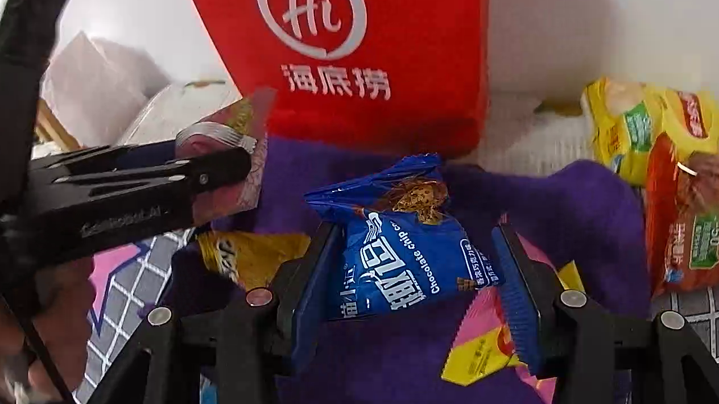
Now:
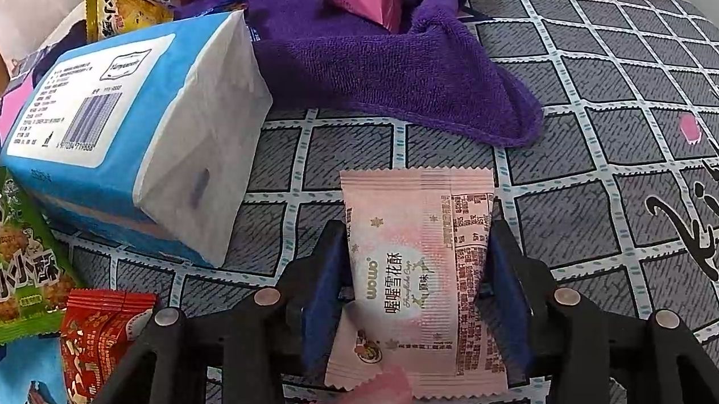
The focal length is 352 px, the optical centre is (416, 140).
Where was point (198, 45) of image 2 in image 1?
out of view
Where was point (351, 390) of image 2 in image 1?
out of view
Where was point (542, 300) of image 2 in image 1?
on the gripper
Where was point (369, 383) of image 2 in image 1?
out of view
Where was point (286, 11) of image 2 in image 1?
hidden
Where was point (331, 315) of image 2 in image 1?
on the gripper
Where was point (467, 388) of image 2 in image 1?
out of view
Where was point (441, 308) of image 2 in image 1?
out of view
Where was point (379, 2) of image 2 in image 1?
hidden
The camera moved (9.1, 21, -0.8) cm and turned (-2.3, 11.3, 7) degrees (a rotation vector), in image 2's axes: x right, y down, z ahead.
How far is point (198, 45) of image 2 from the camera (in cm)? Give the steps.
Match in image 1: out of view, so can't triangulate
Depth ≈ 10.5 cm
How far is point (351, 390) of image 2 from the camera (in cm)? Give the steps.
Match in image 1: out of view, so can't triangulate
Depth ≈ 8.3 cm
